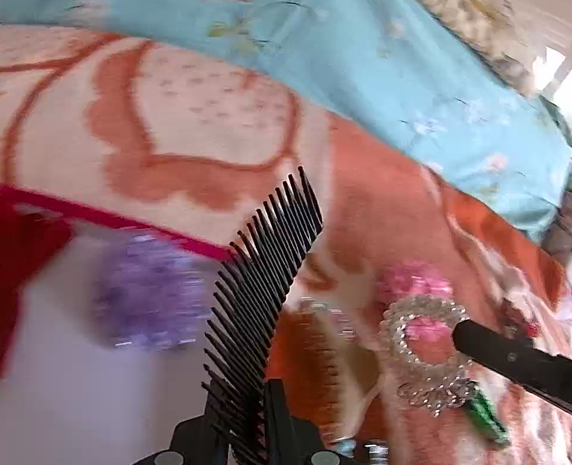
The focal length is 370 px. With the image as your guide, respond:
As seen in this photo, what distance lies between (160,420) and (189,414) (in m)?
0.02

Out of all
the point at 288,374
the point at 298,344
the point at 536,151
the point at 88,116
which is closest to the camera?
the point at 288,374

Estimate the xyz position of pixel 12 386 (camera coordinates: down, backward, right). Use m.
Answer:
(0.077, -0.141, -0.145)

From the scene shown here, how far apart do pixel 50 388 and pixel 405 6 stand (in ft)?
1.96

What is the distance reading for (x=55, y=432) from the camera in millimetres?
139

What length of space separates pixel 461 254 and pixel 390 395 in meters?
0.32

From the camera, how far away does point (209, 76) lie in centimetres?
40.5

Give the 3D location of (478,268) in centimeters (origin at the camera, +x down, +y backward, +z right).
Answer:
(4.4, -52.1, 30.6)

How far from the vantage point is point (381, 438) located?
257mm

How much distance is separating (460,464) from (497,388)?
0.459 ft

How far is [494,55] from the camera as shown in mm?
518

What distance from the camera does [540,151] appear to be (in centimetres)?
67.8

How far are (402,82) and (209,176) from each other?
13.91 inches

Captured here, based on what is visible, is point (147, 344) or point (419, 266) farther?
point (419, 266)

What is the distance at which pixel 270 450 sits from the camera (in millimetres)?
77

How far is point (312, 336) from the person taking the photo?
0.931ft

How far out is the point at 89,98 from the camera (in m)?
0.33

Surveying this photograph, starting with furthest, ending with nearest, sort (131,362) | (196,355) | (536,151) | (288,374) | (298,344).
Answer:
1. (536,151)
2. (298,344)
3. (288,374)
4. (196,355)
5. (131,362)

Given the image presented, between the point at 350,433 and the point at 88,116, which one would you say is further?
the point at 88,116

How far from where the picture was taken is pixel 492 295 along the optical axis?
490 millimetres

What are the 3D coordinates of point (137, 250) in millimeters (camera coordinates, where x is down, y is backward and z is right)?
(9, -216, -93)

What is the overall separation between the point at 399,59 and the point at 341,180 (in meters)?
0.22
